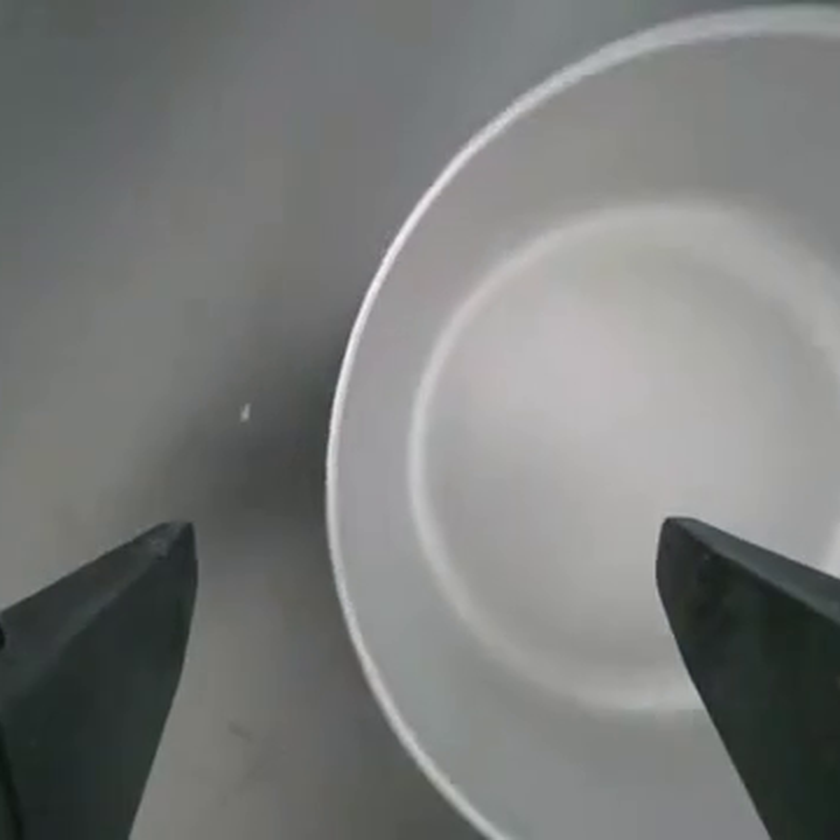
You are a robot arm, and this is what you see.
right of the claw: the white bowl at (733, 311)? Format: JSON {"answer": true}
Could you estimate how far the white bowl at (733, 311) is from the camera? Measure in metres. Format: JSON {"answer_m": 0.20}
